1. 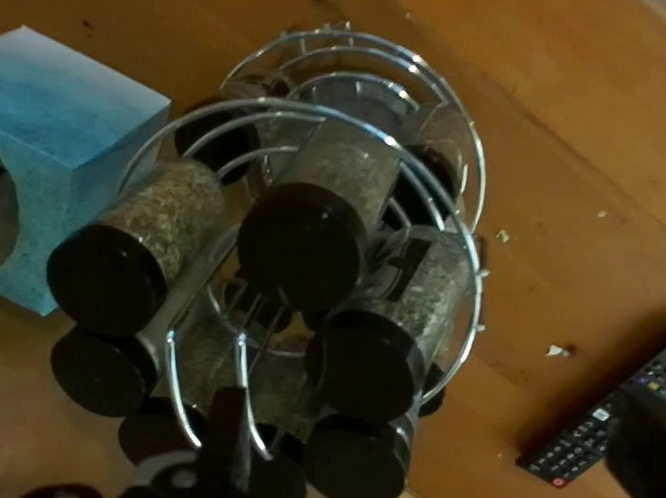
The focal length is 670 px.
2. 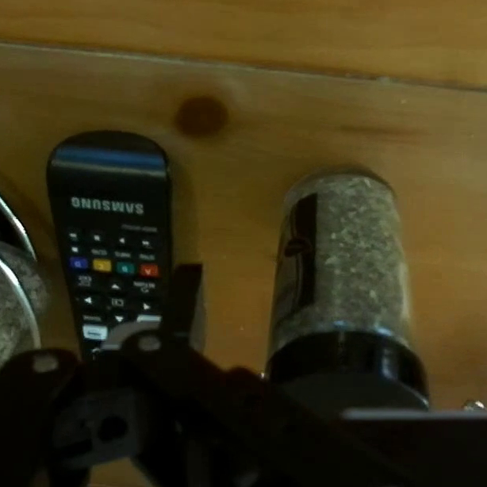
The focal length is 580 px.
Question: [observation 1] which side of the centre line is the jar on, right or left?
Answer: Left.

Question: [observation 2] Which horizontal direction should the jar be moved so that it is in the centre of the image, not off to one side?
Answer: Left.

